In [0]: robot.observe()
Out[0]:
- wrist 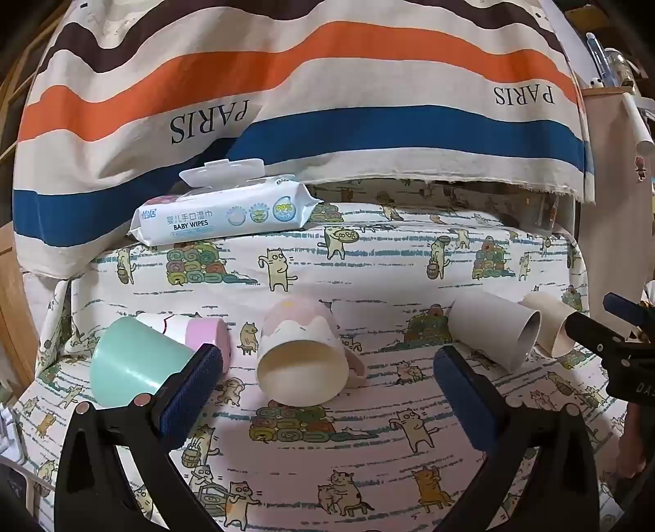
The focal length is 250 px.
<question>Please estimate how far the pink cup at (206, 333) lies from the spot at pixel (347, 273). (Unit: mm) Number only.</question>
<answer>167</answer>
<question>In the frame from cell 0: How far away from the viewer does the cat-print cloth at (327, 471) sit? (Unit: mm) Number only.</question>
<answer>147</answer>
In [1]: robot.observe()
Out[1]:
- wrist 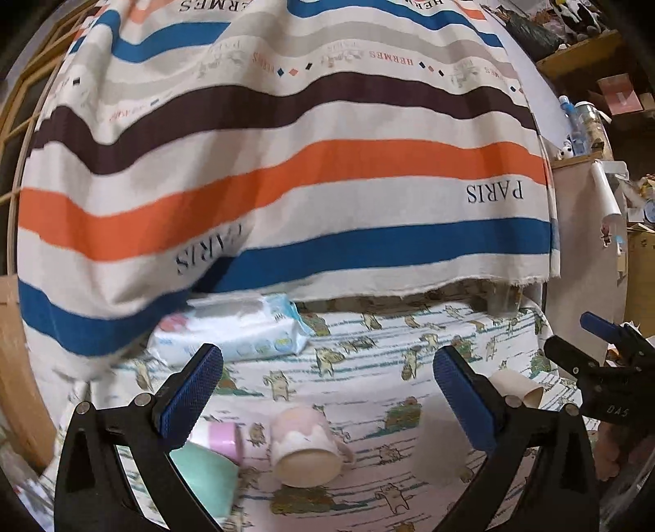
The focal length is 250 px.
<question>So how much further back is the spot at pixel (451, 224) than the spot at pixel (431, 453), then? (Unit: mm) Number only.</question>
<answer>117</answer>
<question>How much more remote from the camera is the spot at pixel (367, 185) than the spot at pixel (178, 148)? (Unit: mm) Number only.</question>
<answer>139</answer>
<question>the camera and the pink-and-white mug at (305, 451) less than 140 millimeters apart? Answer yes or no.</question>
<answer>No</answer>
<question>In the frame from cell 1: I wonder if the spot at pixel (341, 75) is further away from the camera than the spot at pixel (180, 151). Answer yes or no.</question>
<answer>Yes</answer>
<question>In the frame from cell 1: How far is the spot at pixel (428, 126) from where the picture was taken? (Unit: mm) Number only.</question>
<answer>350</answer>
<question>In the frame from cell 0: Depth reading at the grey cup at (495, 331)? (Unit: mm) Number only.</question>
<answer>234</answer>
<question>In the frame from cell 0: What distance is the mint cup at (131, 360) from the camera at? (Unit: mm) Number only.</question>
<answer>138</answer>
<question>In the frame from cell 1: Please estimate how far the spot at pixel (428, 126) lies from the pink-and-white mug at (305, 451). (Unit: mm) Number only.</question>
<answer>503</answer>
